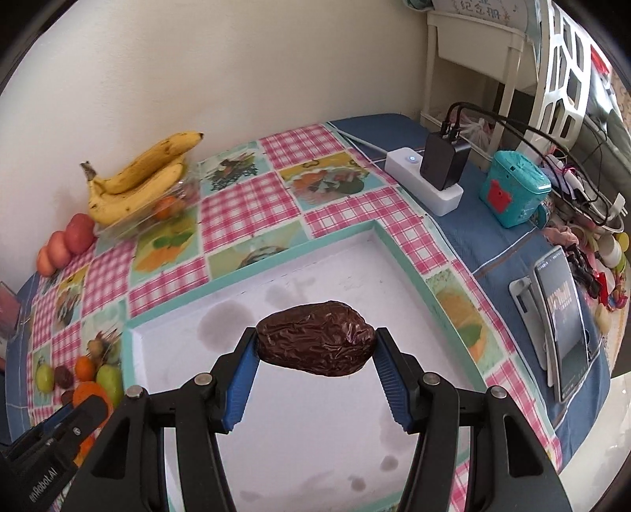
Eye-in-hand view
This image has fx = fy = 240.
Calculate the distance from the teal box @ <515, 193> to the white power strip @ <424, 181>. Reply in plain English. My estimate is 12.5 cm.
Looking at this photo, would you say the teal box @ <515, 193> is nearer to the camera than the dark brown fruit @ <315, 338>? Yes or no? No.
Any idea how far pixel <329, 338> is from the dark brown fruit @ <315, 338>? Reply in plain English. Estimated: 0.6 cm.
Compute the depth of the white power strip @ <424, 181> in camera coordinates. Reply in plain English. About 26.4 cm.
Distance of pixel <256, 159> from the lens? Reply in plain English. I'd estimate 36.5 cm.
How much is the distance from pixel <264, 432> to pixel <348, 80>? Reply in plain English. About 55.3 cm.
